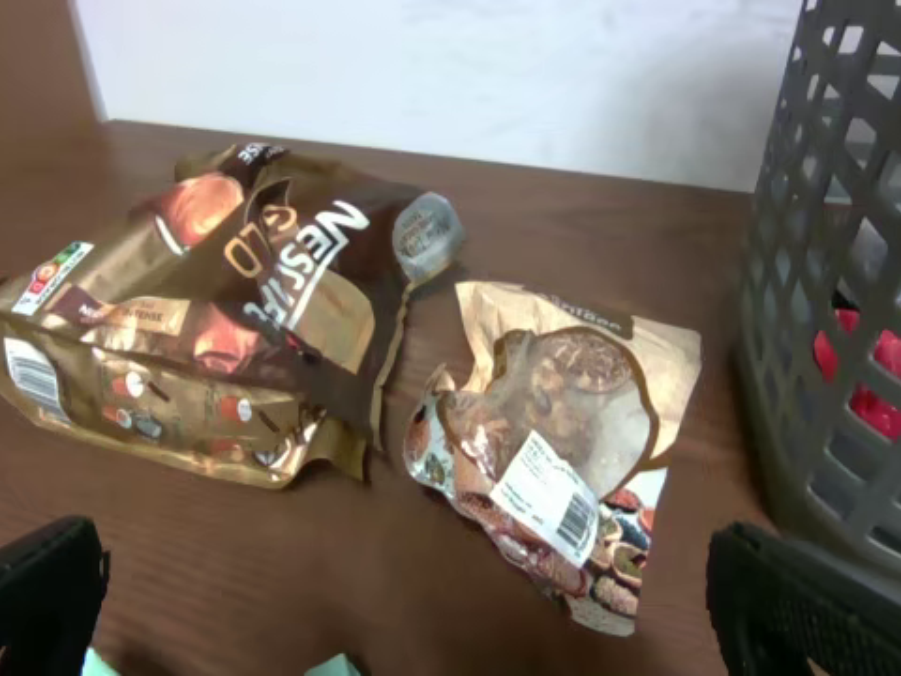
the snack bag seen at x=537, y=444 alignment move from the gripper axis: 2.4 inches to the right and 3.6 inches down
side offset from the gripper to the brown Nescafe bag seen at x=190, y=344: 3.7 inches to the left
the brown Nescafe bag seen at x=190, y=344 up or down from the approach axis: down
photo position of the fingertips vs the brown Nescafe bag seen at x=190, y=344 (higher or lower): lower
